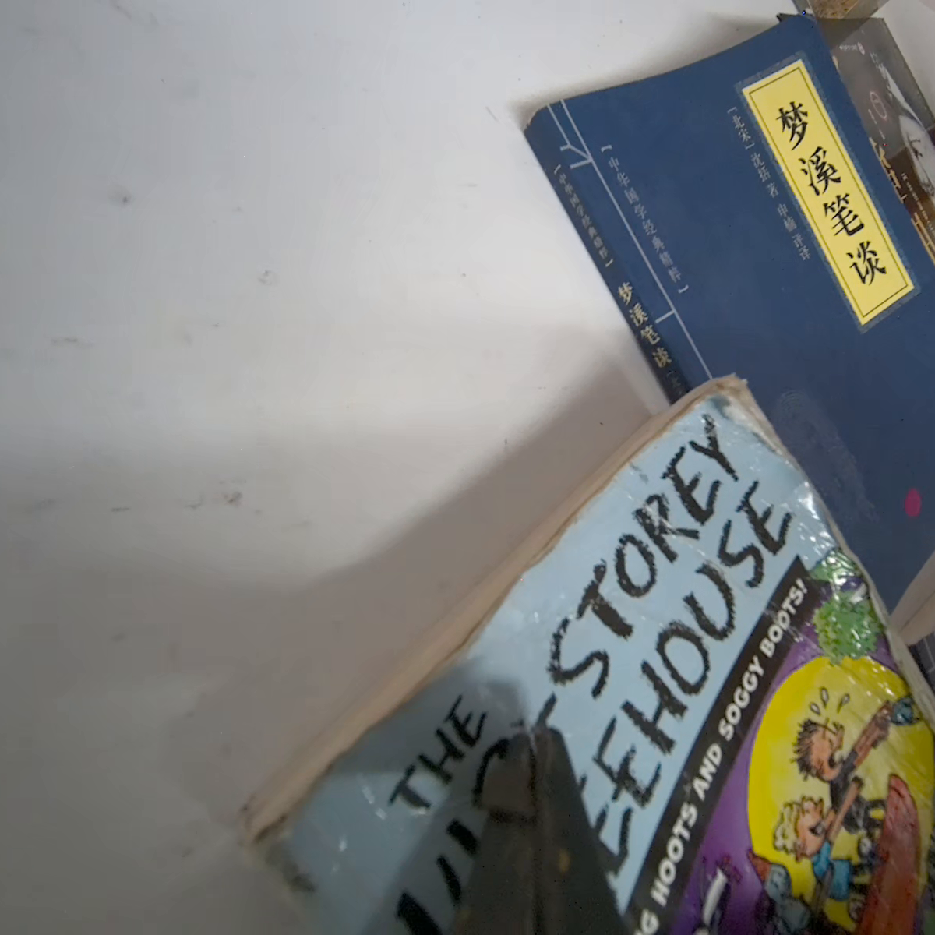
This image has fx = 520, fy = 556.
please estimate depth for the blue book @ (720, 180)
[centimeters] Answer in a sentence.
The camera is separated from the blue book @ (720, 180) by 17.8 centimetres.
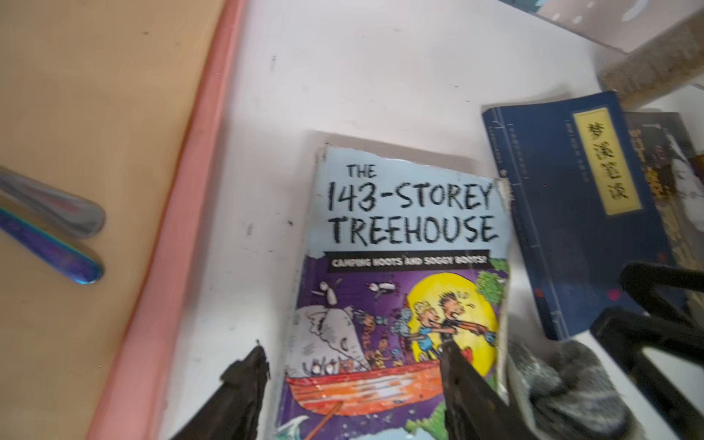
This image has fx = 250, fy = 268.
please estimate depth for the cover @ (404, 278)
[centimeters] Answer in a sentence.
The camera is separated from the cover @ (404, 278) by 14.9 centimetres.
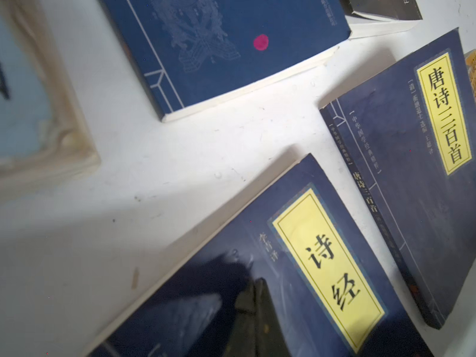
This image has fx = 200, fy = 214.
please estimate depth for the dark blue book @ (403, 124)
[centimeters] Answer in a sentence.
The camera is separated from the dark blue book @ (403, 124) by 16.0 centimetres.
